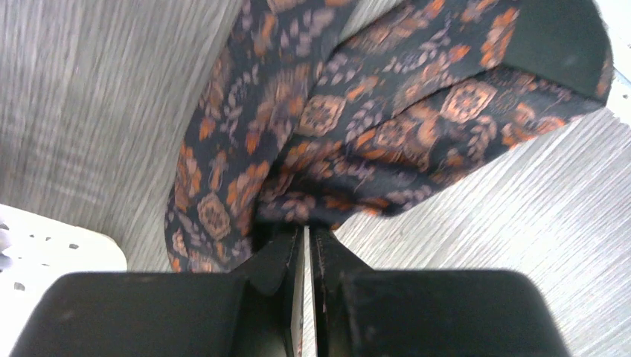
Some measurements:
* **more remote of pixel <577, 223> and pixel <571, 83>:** Pixel <577, 223>
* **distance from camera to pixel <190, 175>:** 13.5 cm
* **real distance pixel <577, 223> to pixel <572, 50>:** 9.4 cm
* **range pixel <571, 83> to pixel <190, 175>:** 15.1 cm
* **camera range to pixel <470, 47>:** 11.3 cm
